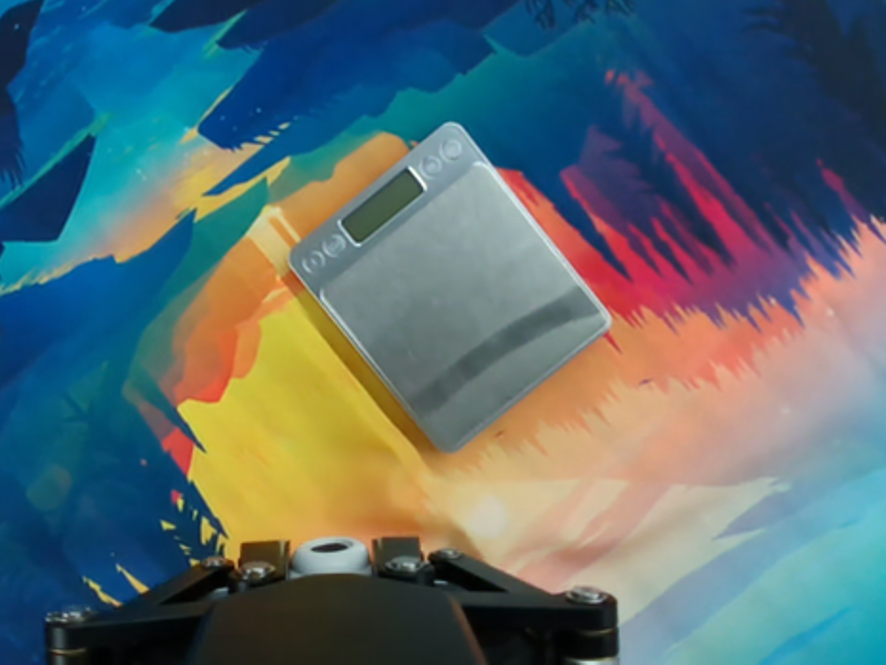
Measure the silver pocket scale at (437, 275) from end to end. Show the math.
Physical size ≈ 12.8 cm
Opposite edges: (368, 187), (530, 390)
Size in the image = sqrt((530 - 368)^2 + (390 - 187)^2) = 260 px
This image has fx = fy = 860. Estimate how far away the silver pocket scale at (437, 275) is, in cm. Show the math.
Depth = focal length * physical size / size in the image = 860 * 12.8 / 260 = 42.3 cm
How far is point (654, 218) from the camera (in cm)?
43.7
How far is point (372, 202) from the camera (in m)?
0.419
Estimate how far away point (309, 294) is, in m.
0.426
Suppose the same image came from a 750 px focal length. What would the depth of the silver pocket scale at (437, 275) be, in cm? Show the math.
Depth = focal length * physical size / size in the image = 750 * 12.8 / 260 = 36.9 cm
